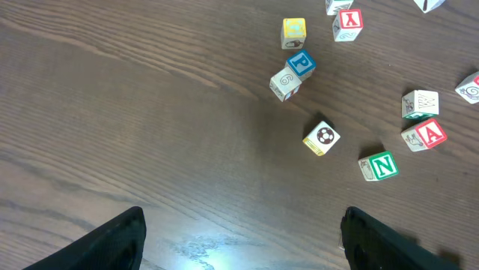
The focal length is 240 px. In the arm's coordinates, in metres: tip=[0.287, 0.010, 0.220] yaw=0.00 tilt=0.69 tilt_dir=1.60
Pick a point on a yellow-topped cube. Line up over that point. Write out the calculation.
Yellow-topped cube: pixel (293, 30)
Spot straight below the gripper: (242, 201)
Offset right in the image ≈ 0.068 m
Offset up in the image ≈ 0.230 m
Image right, in the arm's axes = (cos(yaw), sin(yaw)) = (cos(0.00), sin(0.00)) = (1.000, 0.000)
Image up, in the arm's axes = (-sin(yaw), cos(yaw)) = (0.000, 1.000)
Move = offset right × image right + offset up × image up = 0.068 × (1.000, 0.000) + 0.230 × (0.000, 1.000) = (0.068, 0.230) m
Target = tip + move = (0.287, 0.010) + (0.068, 0.230) = (0.355, 0.240) m
Distance to move = √(0.068² + 0.230²) = 0.240 m
Lined up to begin with (within 0.02 m)? 0.240 ≥ 0.02, so no
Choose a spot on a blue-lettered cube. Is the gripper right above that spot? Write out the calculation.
Blue-lettered cube: pixel (301, 63)
Spot straight below the gripper: (242, 201)
Offset right in the image ≈ 0.077 m
Offset up in the image ≈ 0.180 m
Image right, in the arm's axes = (cos(yaw), sin(yaw)) = (cos(0.00), sin(0.00)) = (1.000, 0.000)
Image up, in the arm's axes = (-sin(yaw), cos(yaw)) = (0.000, 1.000)
Move = offset right × image right + offset up × image up = 0.077 × (1.000, 0.000) + 0.180 × (0.000, 1.000) = (0.077, 0.180) m
Target = tip + move = (0.287, 0.010) + (0.077, 0.180) = (0.364, 0.190) m
Distance to move = √(0.077² + 0.180²) = 0.196 m
Lined up (within 0.02 m)? 0.196 ≥ 0.02, so no
